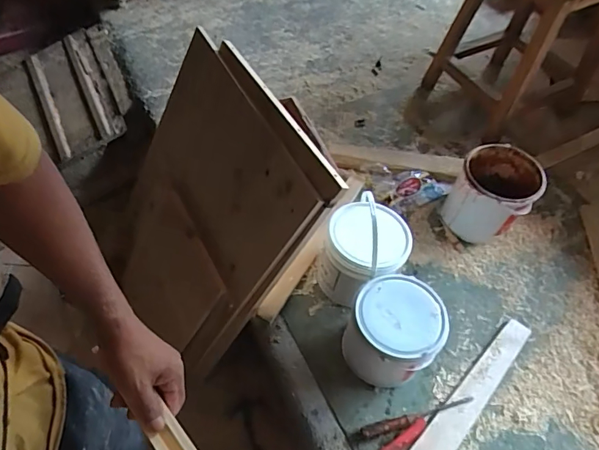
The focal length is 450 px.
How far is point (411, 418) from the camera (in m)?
0.932
